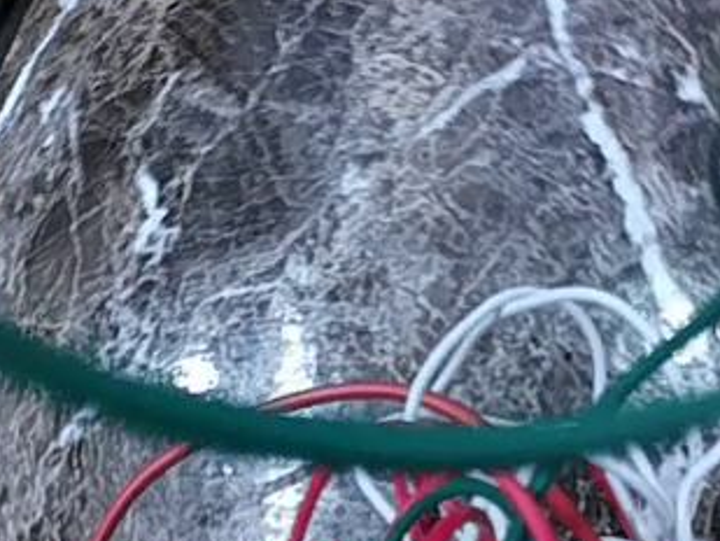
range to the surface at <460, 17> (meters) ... 0.205
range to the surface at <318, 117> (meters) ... 0.200
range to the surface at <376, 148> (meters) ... 0.189
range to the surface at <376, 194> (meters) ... 0.183
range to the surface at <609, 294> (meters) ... 0.154
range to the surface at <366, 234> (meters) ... 0.178
